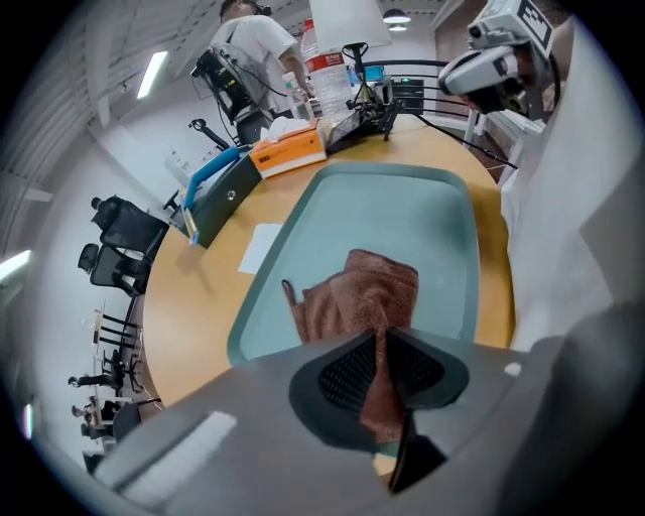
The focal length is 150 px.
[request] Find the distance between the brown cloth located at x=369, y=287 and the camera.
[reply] The depth is 12.8 centimetres.
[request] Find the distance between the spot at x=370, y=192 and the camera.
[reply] The depth is 21.0 centimetres.
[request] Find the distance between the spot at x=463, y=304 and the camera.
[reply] The depth is 11.1 centimetres.
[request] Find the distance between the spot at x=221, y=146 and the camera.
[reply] The depth is 148.1 centimetres.
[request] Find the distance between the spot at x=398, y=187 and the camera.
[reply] The depth is 20.0 centimetres.
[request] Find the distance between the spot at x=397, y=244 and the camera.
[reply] The depth is 16.2 centimetres.
